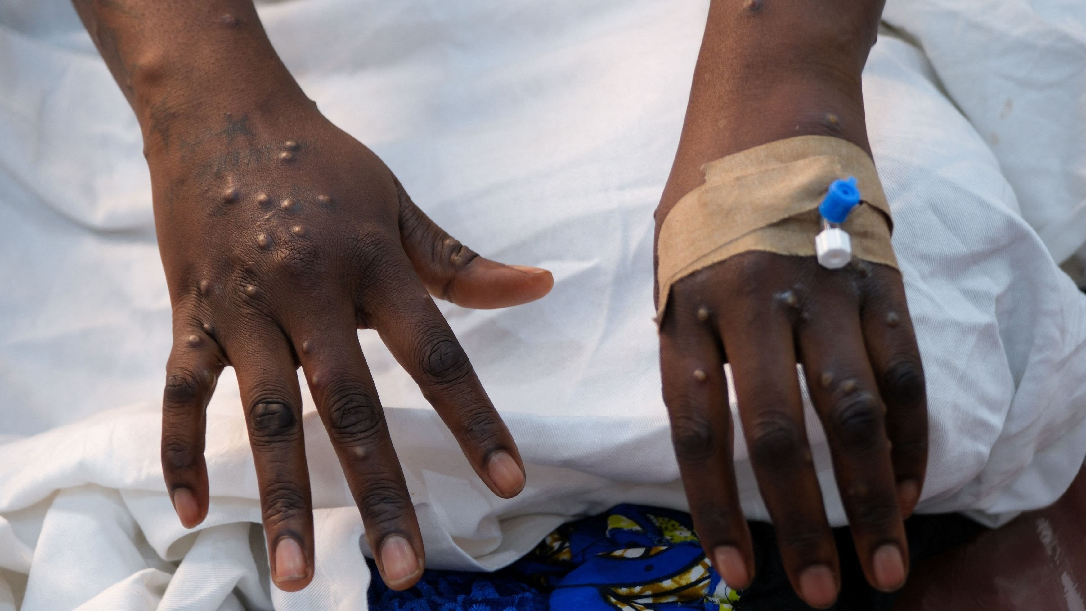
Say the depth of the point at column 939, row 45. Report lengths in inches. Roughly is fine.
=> about 22 inches
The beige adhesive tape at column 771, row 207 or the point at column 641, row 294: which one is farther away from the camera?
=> the point at column 641, row 294
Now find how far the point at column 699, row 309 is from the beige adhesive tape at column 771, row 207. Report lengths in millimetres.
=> about 43 millimetres
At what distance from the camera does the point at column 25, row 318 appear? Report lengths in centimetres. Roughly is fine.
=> about 55 centimetres
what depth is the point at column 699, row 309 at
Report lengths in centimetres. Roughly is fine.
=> about 39 centimetres
